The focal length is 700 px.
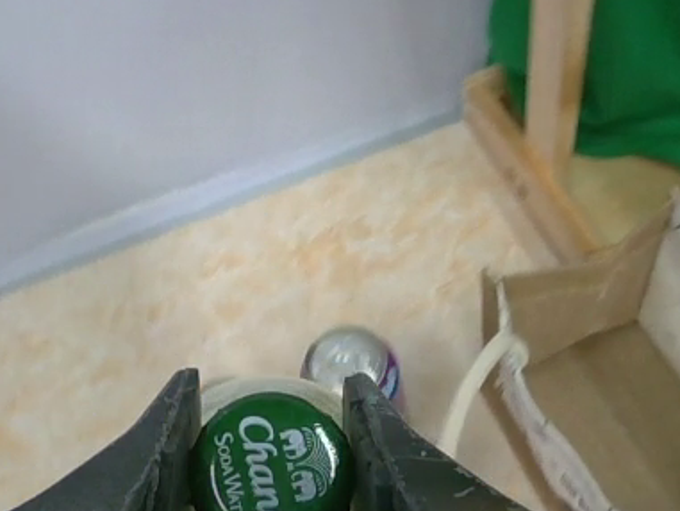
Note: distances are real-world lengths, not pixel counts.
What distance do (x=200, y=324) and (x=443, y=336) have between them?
0.215 metres

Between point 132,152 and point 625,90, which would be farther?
point 132,152

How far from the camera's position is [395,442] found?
0.105m

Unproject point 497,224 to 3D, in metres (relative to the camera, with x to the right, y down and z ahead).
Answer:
(0.136, -0.026, 0.630)

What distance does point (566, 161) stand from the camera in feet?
1.897

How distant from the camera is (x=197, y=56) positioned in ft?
1.973

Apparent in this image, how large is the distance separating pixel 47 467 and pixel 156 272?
20.5 centimetres

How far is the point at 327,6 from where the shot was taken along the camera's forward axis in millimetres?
609

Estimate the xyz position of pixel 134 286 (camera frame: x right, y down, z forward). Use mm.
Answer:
(-199, 30, 660)

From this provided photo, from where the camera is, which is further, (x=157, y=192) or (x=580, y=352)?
(x=157, y=192)

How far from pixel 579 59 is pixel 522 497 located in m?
0.304

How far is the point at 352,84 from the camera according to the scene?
0.681 m

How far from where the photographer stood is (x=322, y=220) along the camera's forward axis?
0.667m

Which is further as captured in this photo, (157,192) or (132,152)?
(157,192)

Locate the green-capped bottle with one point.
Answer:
[268, 486]

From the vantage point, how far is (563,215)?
56.0 centimetres

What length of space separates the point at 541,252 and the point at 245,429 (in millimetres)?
533

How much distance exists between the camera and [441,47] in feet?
2.243
